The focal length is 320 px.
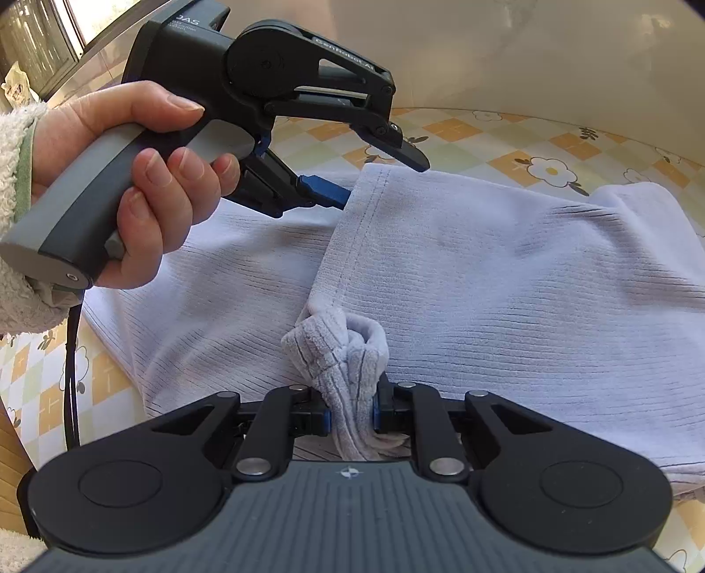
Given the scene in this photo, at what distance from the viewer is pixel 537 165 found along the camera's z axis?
287 millimetres

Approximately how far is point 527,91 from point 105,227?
46.3cm

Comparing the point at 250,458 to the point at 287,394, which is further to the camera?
the point at 287,394

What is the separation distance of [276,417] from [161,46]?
0.583ft

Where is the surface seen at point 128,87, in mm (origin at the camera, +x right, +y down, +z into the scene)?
(-102, -96, 106)

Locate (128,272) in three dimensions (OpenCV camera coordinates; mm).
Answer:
(-98, -9, 125)

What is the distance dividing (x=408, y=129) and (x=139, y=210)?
0.35 meters

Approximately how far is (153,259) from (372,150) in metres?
0.29

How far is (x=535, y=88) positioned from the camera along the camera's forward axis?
12.44 inches

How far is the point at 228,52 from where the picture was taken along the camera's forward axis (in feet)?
0.42

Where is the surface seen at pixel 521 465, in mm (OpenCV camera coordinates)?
(34, 34, 52)

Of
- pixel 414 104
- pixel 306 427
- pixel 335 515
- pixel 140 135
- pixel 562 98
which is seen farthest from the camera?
pixel 414 104

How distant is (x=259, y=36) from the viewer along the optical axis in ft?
0.40

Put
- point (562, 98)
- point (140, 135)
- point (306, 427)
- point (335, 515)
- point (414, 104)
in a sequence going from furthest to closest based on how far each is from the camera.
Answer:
point (414, 104), point (562, 98), point (140, 135), point (306, 427), point (335, 515)

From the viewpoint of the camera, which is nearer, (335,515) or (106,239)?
(335,515)

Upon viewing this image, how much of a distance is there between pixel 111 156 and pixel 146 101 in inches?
1.23

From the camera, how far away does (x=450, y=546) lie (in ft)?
0.12

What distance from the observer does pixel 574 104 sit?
1.004ft

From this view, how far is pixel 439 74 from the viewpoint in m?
0.35

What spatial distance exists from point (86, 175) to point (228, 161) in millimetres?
77

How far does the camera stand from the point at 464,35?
0.968 ft

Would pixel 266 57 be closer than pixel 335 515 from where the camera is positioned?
No

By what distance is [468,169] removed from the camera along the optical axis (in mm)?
300
